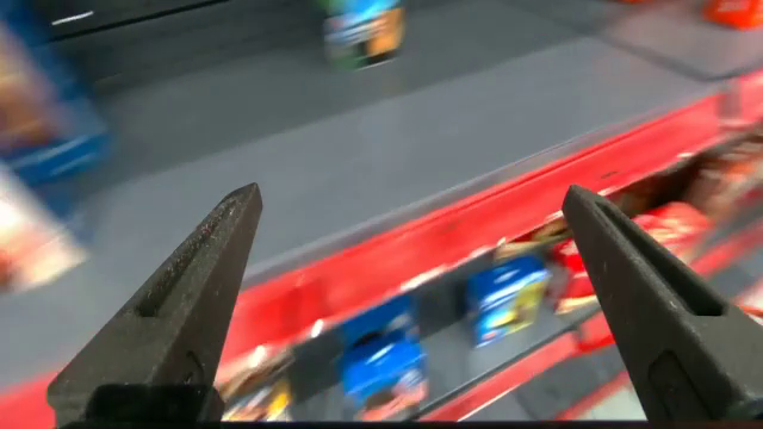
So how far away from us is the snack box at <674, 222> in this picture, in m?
About 0.576 meters from the camera.
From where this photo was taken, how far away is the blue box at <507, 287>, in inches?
About 19.8 inches.
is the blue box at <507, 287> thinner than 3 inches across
no
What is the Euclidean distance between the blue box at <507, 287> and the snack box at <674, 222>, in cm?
The distance is about 29.2 centimeters.
